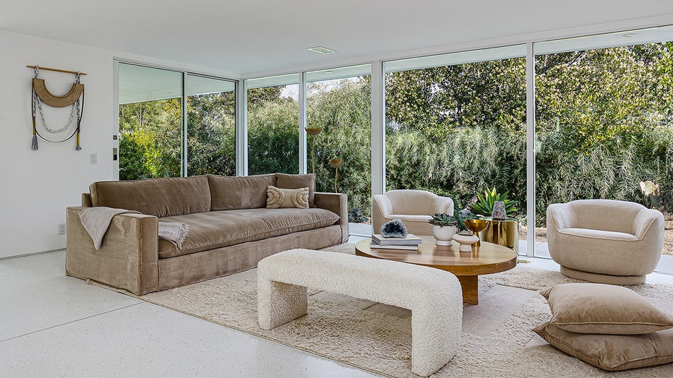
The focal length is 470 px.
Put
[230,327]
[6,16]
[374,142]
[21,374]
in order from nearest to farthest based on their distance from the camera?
[21,374] → [230,327] → [6,16] → [374,142]

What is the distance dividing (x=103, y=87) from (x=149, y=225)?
3.00 meters

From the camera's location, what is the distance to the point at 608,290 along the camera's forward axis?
247 centimetres

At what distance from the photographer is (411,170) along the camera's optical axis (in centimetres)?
592

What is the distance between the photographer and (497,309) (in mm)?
3125

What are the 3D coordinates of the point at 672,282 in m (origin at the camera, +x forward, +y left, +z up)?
(3.96, -2.85, -0.79)

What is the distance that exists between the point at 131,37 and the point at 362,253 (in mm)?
3628

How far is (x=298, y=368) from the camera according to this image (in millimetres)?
2238

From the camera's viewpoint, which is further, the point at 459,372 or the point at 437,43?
the point at 437,43

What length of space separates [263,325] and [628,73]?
14.0ft

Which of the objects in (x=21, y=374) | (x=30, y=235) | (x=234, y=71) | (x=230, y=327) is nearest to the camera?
(x=21, y=374)

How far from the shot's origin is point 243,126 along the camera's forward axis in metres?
7.45

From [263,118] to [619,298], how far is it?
578cm

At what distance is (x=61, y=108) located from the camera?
521 centimetres

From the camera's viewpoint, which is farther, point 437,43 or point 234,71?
point 234,71

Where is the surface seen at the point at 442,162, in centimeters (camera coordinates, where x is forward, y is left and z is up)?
(568, -129, 33)

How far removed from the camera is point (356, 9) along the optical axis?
4070 millimetres

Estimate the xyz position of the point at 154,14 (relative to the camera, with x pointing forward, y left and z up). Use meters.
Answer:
(4.22, 1.65, 1.58)

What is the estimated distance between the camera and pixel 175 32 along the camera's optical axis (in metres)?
4.82

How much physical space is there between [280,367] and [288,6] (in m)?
2.98

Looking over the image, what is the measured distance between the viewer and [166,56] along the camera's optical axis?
19.7ft

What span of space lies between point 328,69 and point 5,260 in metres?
4.42

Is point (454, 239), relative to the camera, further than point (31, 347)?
Yes
